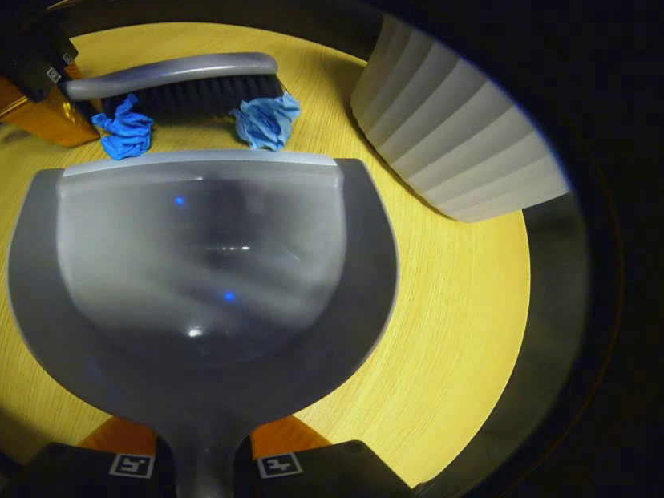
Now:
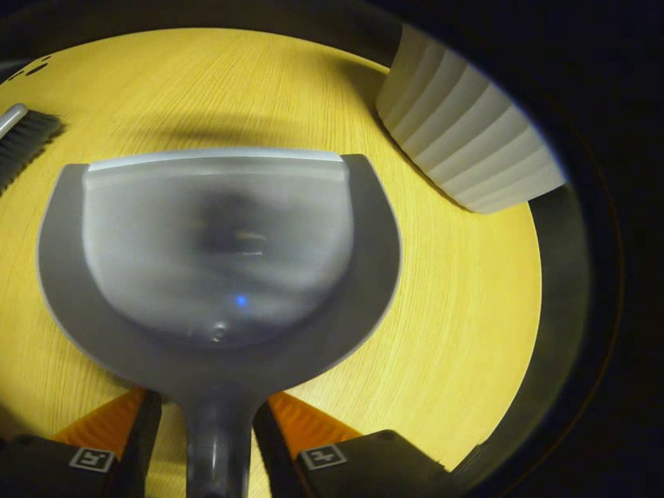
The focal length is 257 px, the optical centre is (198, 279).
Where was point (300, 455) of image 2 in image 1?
on the gripper
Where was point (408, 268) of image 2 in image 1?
hidden
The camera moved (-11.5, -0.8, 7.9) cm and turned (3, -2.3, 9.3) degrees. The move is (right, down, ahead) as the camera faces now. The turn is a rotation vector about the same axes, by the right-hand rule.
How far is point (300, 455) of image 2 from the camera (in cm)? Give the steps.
In image 1: it moves with the camera, so can't triangulate
Depth: about 6.5 cm
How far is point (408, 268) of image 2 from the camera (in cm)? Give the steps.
In image 1: hidden, so can't triangulate
Depth: about 13.9 cm
